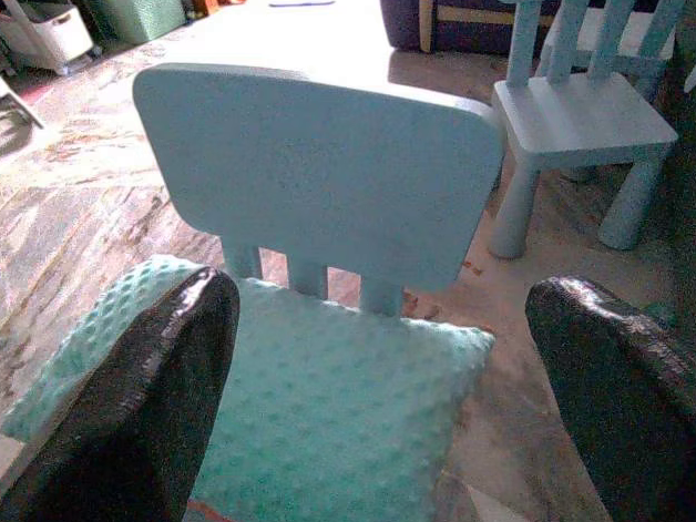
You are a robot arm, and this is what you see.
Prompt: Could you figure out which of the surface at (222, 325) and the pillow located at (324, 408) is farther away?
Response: pillow located at (324, 408)

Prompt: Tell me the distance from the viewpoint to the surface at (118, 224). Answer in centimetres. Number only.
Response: 134.6

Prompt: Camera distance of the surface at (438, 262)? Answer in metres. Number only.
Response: 0.425

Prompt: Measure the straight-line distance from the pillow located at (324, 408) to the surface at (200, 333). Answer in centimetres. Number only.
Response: 32.8

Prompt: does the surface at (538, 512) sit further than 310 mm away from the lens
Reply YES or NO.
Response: YES

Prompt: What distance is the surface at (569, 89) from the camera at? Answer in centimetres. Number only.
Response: 103.5

